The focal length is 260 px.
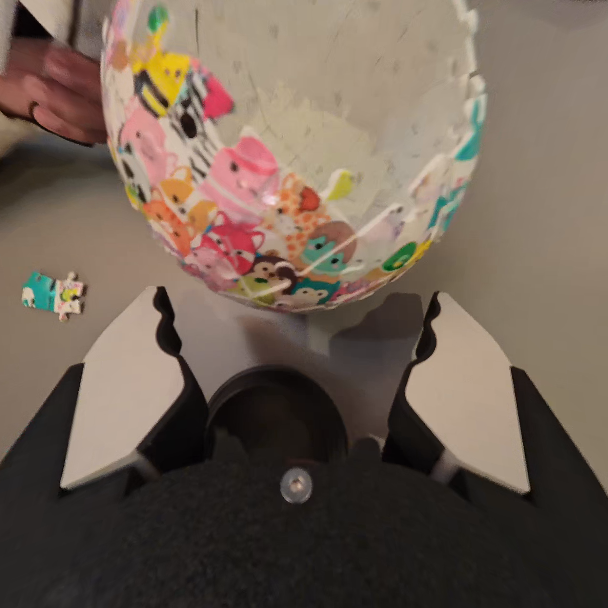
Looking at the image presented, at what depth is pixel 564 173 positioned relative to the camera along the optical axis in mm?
152

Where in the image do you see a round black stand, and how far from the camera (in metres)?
(274, 413), 0.151 metres

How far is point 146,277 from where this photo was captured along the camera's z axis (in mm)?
193

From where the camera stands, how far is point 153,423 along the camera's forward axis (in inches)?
2.44

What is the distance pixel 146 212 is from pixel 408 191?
0.233 feet

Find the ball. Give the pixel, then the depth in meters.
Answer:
(257, 178), 0.058 meters

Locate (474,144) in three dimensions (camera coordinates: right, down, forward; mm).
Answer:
(47, -45, 75)

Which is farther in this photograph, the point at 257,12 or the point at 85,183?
the point at 85,183

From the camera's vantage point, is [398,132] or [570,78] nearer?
[398,132]

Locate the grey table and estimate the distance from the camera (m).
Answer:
(530,225), 0.151 m

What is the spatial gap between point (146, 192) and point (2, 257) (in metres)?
0.271

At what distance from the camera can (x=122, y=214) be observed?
0.208 m

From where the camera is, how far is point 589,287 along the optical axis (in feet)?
0.459

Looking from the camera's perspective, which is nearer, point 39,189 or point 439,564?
point 439,564

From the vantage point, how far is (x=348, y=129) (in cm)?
6.1

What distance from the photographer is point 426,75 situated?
6.5cm

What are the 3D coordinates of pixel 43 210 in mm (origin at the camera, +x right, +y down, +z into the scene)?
(-227, -81, 225)

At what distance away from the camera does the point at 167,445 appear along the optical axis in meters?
0.062

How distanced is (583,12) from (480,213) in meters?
0.147
